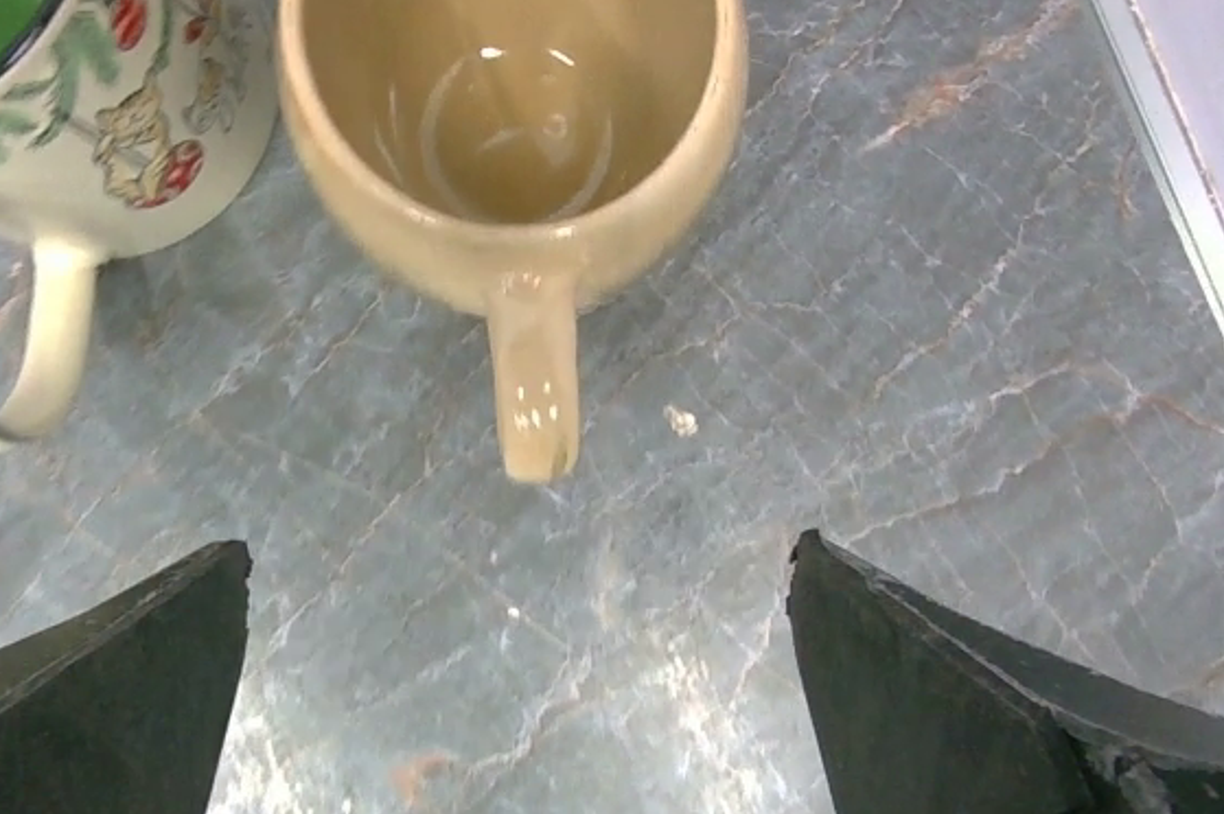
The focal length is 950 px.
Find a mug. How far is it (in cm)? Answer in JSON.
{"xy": [509, 57], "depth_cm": 25.6}
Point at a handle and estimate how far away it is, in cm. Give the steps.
Location: (535, 298)
Opposite edges: (529, 274), (538, 481)
Apparent span = sqrt((538 - 529)^2 + (481 - 274)^2) = 207 px
Physical span: about 4.4 cm
Distance from the camera = focal length * physical span / apparent span = 950 * 4.4 / 207 = 20.2 cm
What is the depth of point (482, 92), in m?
0.257
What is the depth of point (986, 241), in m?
0.264
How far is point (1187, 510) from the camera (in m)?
0.265
